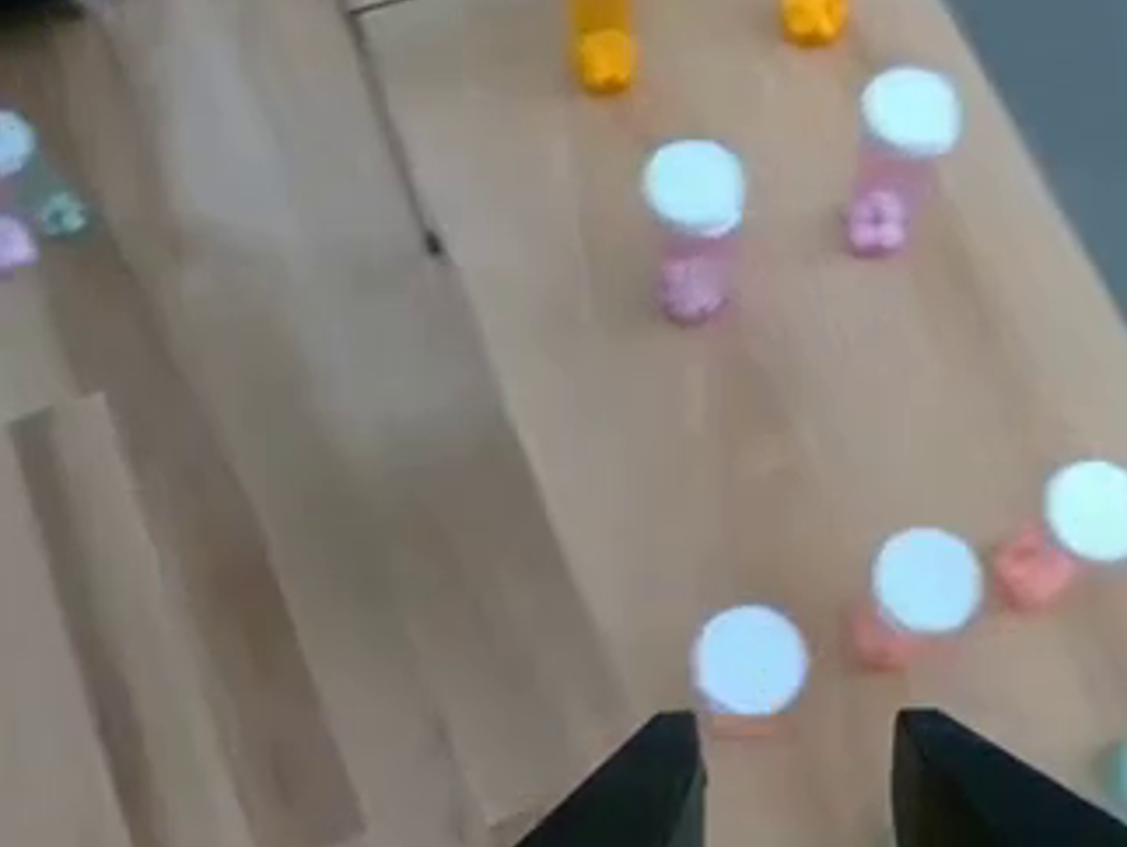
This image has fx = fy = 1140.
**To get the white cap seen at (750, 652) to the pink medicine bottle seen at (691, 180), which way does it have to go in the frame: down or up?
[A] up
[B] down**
A

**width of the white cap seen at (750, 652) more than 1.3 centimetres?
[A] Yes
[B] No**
A

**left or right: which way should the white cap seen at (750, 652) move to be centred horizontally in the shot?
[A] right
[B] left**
B

